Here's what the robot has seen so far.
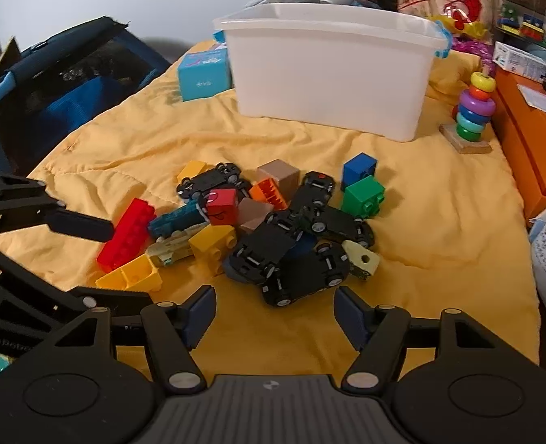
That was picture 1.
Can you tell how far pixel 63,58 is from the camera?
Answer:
46.7 centimetres
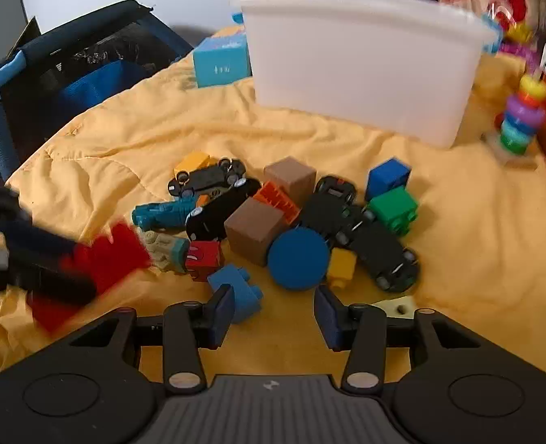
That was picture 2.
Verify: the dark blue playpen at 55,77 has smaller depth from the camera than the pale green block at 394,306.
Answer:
no
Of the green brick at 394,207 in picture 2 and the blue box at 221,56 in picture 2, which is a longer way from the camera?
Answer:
the blue box
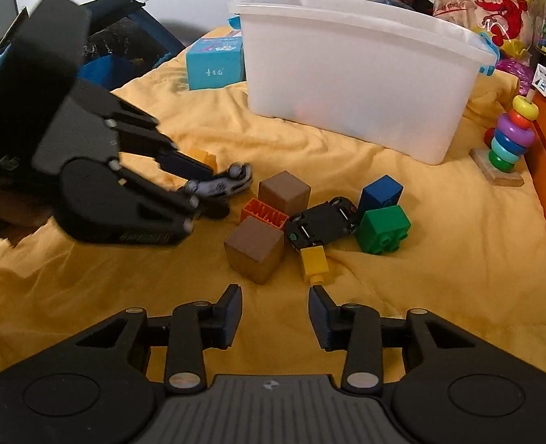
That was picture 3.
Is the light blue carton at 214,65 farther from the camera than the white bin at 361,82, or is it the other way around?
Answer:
the light blue carton
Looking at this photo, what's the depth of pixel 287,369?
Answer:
16.0 centimetres
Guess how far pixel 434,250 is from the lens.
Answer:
21.0 centimetres
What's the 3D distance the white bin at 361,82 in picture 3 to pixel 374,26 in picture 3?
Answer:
6.3 centimetres
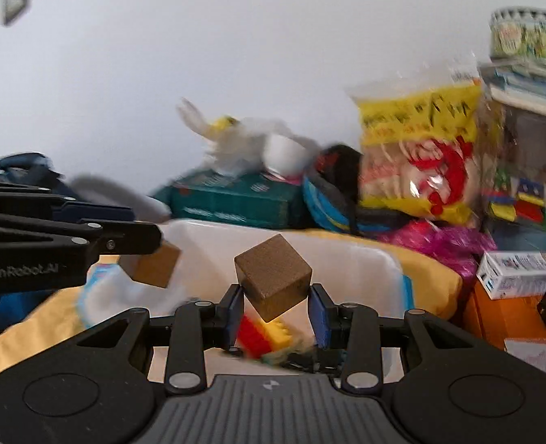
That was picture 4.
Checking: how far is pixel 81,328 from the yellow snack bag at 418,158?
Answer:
56.2 centimetres
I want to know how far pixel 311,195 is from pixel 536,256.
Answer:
38.1 centimetres
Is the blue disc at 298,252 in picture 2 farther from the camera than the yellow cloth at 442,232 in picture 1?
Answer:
no
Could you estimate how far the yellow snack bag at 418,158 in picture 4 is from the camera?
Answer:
43.2 centimetres
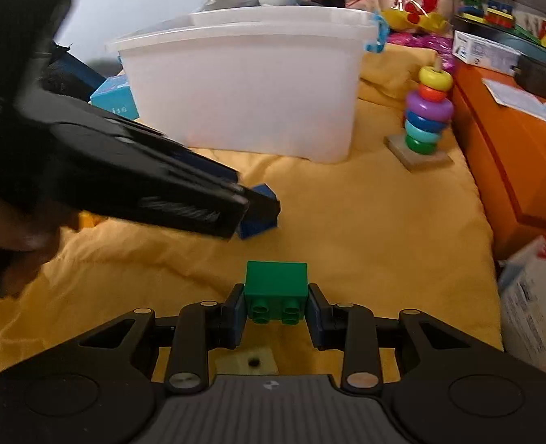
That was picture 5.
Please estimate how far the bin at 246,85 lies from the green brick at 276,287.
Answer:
19.5 centimetres
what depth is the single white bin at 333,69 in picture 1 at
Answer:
30.3 centimetres
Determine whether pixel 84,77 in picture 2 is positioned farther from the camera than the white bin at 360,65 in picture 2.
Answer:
yes
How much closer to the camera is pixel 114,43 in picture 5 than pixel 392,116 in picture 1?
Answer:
8.2 centimetres
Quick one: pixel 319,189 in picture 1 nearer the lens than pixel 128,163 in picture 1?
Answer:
yes
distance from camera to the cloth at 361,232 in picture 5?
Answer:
22.1 centimetres
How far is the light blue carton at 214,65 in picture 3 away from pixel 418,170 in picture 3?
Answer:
30.1 centimetres
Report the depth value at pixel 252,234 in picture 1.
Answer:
21.9 centimetres
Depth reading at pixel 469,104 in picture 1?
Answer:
29.6 centimetres
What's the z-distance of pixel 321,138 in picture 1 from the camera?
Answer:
34.5 centimetres
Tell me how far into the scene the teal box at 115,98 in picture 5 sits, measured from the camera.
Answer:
36.2 centimetres
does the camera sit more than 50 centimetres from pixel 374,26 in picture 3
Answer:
no
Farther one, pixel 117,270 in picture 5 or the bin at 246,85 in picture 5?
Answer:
the bin at 246,85 in picture 5
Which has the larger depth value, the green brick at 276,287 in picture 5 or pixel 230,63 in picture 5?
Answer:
pixel 230,63 in picture 5
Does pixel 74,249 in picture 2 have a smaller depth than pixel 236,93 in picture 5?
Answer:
yes
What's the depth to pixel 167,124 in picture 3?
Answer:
32.7 centimetres
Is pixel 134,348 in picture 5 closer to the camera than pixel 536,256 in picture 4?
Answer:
yes
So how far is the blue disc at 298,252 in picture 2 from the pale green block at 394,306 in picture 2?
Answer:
6.7 centimetres
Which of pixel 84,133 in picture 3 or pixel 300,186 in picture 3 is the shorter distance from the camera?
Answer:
pixel 84,133 in picture 3
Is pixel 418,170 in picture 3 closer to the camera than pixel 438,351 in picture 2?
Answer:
no
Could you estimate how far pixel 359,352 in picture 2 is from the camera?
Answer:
7.0 centimetres
